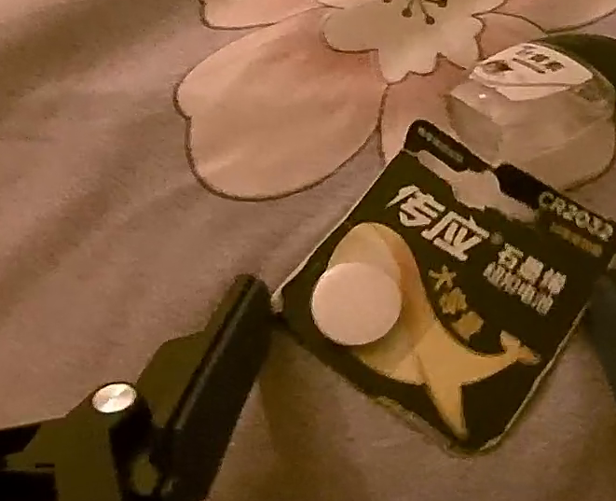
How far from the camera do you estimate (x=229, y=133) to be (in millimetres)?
154

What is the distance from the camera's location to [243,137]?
0.502ft

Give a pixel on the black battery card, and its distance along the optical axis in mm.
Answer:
(454, 302), 121 mm

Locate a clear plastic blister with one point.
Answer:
(533, 102)

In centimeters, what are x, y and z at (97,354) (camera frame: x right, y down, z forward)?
(-5.1, 2.6, 13.1)

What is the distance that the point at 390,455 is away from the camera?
11.1 centimetres

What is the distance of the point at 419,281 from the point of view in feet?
0.409

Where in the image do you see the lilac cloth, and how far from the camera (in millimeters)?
[25, 172], 159 millimeters

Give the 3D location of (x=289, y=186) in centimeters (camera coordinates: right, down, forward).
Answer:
(-0.5, -1.6, 14.4)

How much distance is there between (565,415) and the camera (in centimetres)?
10.6

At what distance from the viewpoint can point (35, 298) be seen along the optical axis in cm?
14.0

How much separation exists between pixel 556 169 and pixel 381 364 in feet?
0.206

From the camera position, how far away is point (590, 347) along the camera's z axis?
4.34 inches

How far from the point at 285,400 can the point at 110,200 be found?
7.2cm

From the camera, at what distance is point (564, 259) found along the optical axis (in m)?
0.119

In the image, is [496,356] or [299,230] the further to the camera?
[299,230]

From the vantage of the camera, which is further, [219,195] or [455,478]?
[219,195]

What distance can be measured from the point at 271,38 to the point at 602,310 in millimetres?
124

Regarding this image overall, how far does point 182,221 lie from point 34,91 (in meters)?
0.080

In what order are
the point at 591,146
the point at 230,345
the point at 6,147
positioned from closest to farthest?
the point at 230,345, the point at 591,146, the point at 6,147
